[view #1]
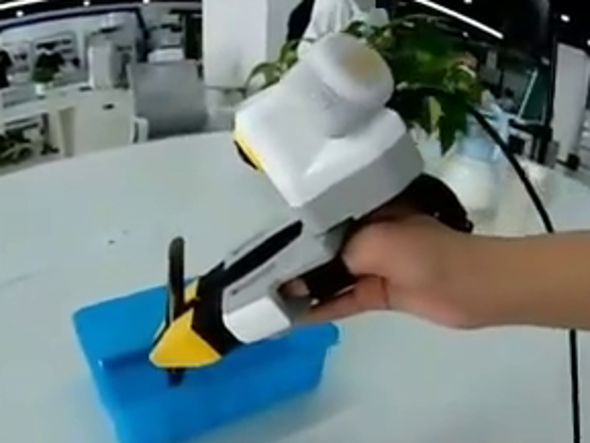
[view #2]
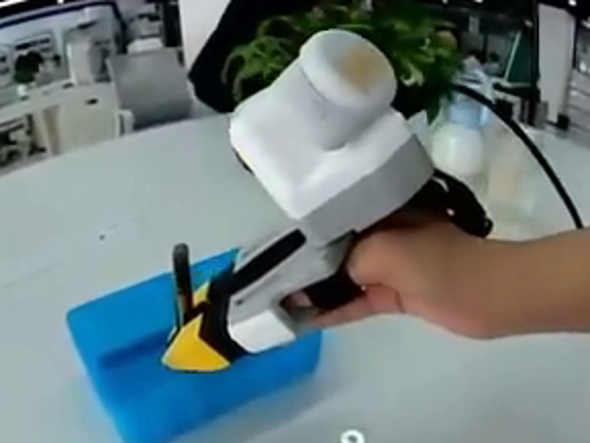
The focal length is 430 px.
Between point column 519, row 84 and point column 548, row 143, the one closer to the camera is point column 548, row 143.
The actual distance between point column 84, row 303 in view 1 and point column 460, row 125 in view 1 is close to 66.2 cm.
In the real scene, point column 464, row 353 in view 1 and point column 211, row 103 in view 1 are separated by 247.3 cm, point to point.
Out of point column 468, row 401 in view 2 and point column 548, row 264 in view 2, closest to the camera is point column 548, row 264 in view 2.
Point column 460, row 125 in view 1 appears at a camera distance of 72.9 cm.
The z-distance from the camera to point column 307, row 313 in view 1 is 22.9 cm.
